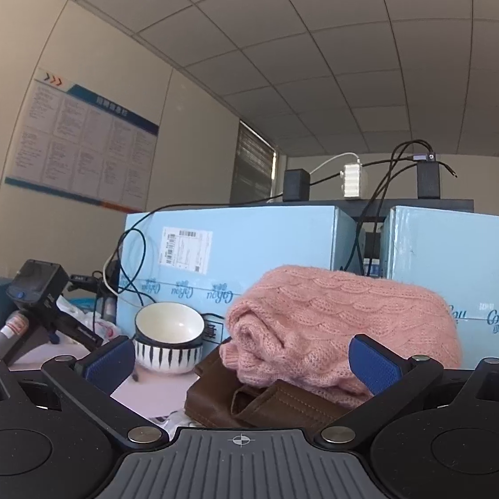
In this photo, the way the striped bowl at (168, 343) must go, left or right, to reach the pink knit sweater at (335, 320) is right.
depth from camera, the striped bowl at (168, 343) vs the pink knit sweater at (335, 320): farther
